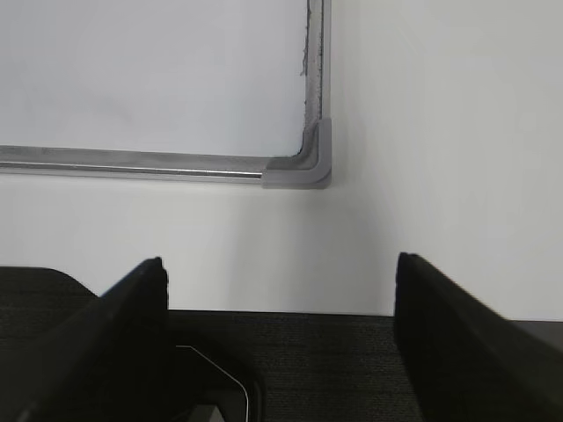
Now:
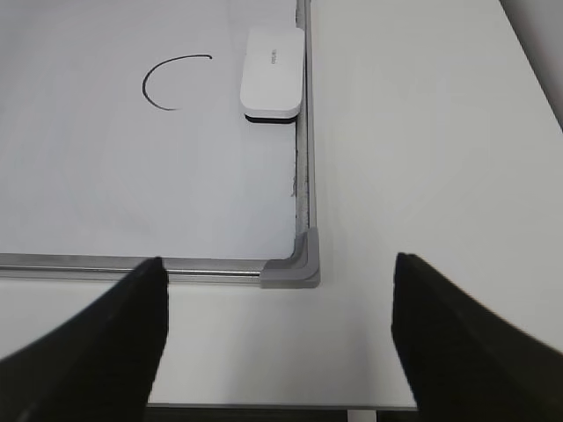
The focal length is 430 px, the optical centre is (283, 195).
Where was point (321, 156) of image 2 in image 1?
[340, 18]
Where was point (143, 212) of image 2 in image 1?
[122, 93]
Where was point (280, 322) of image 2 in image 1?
[284, 227]
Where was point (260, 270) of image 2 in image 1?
[262, 170]
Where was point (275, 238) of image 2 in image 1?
[280, 130]
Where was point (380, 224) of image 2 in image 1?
[406, 112]
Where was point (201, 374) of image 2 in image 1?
[200, 280]
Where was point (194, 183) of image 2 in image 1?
[181, 55]
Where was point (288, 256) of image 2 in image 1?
[295, 153]
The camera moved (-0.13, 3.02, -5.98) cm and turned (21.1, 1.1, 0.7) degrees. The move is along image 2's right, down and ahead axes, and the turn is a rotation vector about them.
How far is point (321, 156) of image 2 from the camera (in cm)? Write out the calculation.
Same point in image 1: (340, 18)
Lens distortion: small
Without the rotation = (340, 18) rotated by (-21.1, -1.1, -0.7) degrees = (326, 185)
Parallax in y = 185 - 156 = 29 px
Pixels from centre = 185 - 195 = -10 px
Depth = (focal length * move down - pixels from centre * move ahead) / parallax = (430 * 3.02 - (-10) * (-5.98)) / 29 = (1298.6 - 59.8) / 29 = 1238.8 / 29 = 42.7 cm
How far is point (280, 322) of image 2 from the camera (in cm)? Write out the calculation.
Same point in image 1: (284, 227)
Lens distortion: small
Without the rotation = (284, 227) rotated by (-21.1, -1.1, -0.7) degrees = (277, 399)
Parallax in y = 399 - 322 = 77 px
Pixels from centre = 399 - 195 = 204 px
Depth = (focal length * move down - pixels from centre * move ahead) / parallax = (430 * 3.02 - 204 * (-5.98)) / 77 = (1298.6 - (-1219.92)) / 77 = 2518.52 / 77 = 32.7 cm
